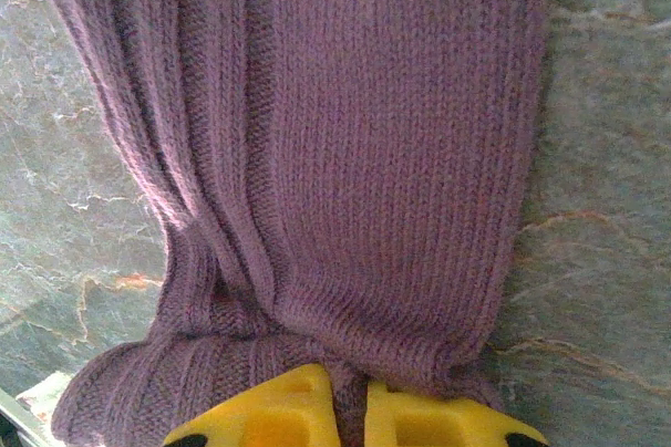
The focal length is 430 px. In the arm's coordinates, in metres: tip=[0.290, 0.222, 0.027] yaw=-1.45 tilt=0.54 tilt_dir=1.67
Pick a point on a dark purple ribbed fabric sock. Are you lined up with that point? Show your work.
Dark purple ribbed fabric sock: at (319, 122)
Where the gripper would land: (381, 353)
Error right in the picture ≈ -0.012 m
Error up in the picture ≈ 0.054 m
Picture right, in the arm's axes = (cos(yaw), sin(yaw)) = (cos(-1.45), sin(-1.45)) = (0.121, -0.993)
Picture up, in the arm's axes = (-sin(yaw), cos(yaw)) = (0.993, 0.121)
Move = error right × picture right + error up × picture up = -0.012 × (0.121, -0.993) + 0.054 × (0.993, 0.121) = (0.052, 0.018) m
Goal = tip + move = (0.290, 0.222) + (0.052, 0.018) = (0.342, 0.240) m
Length of the move = √(0.052² + 0.018²) = 0.055 m
Lined up (within 0.02 m)? 0.055 ≥ 0.02, so no
